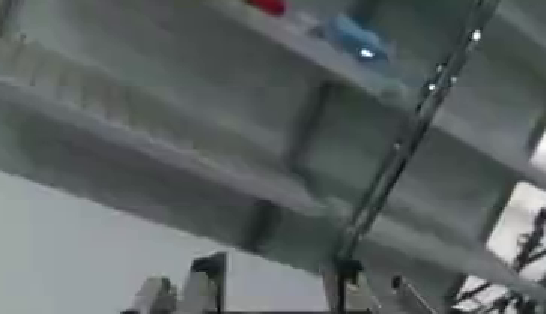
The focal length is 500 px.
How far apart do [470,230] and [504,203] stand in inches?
6.87

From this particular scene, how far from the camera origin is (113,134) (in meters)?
1.054

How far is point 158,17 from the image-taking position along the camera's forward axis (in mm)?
1344

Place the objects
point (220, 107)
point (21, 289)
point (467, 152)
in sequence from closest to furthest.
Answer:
point (21, 289), point (220, 107), point (467, 152)

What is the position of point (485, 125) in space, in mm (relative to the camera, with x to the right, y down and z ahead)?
(780, -118, 1869)

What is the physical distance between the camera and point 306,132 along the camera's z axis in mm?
1582

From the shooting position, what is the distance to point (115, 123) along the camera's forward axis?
3.484 feet

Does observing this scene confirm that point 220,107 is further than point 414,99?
Yes

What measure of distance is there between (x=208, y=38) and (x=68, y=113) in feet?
1.725

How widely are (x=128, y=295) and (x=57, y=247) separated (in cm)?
8.0

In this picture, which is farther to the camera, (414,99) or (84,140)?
(84,140)

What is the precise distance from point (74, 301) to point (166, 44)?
1.087 meters

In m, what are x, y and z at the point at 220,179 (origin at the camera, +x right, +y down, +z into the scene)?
(-0.126, 0.053, 1.168)

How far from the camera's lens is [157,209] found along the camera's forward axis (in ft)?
4.978

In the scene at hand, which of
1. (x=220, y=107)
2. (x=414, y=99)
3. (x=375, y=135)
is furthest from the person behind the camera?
(x=375, y=135)

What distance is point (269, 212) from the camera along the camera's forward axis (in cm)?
161.4

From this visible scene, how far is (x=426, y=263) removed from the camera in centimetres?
193.5

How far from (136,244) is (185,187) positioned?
1008 mm

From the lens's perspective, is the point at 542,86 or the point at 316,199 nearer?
the point at 316,199

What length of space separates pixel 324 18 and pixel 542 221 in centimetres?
133.7

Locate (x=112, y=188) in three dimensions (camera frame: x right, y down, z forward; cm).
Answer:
(-47.8, 9.3, 144.9)

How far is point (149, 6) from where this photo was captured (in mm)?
1328

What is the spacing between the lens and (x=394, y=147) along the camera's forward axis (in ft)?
3.940
